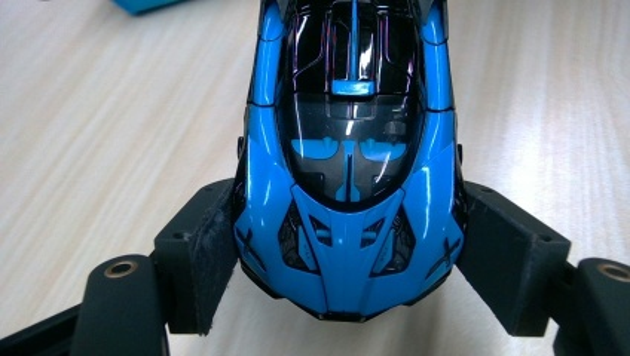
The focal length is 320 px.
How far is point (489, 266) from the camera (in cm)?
7.6
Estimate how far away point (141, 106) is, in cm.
21.1
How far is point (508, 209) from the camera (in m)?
0.073
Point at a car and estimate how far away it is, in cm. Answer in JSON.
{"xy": [348, 212], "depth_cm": 7.8}
